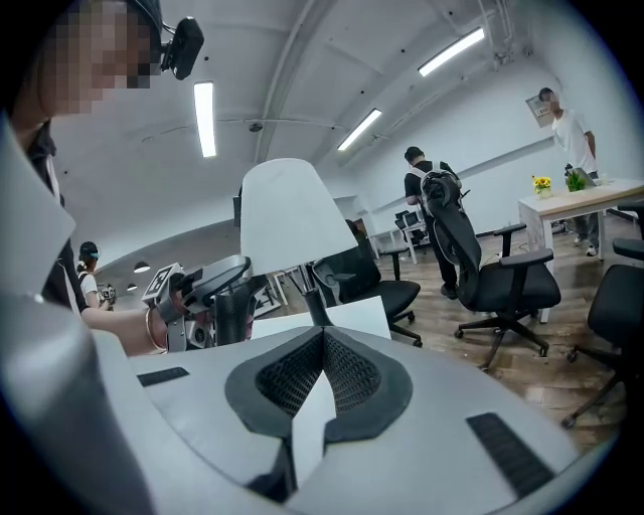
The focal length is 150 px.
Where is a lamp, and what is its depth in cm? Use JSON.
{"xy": [294, 224], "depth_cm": 19.7}
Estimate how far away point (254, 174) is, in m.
0.214
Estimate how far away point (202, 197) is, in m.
2.786
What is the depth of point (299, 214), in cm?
20.1
